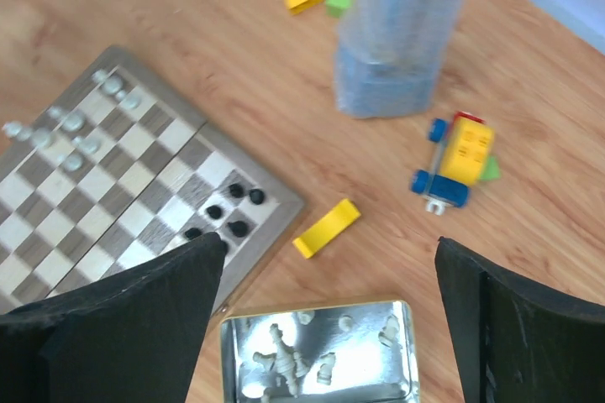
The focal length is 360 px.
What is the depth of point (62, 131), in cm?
38.9
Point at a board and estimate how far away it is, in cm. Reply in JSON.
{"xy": [85, 222], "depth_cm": 37.8}
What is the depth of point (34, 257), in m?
0.371
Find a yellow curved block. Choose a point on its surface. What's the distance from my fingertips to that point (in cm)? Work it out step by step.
Where the fingertips would meet: pixel (328, 243), depth ≈ 14.9 cm
Yellow curved block: pixel (342, 216), depth ≈ 39.7 cm
Ahead = object depth − fingertip depth = 39.7 − 14.9 = 24.8 cm
Right of the fingertips ≈ 0.6 cm
Down from the fingertips ≈ 0.0 cm
Total distance = √(ahead² + right² + down²) = √(24.8² + 0.6² + 0.0²) = 24.8 cm
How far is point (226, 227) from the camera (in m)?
0.383
